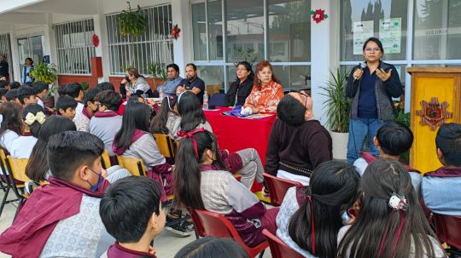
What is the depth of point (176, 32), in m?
7.84
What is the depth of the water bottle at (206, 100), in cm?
520.3
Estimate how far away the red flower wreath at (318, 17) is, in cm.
545.7
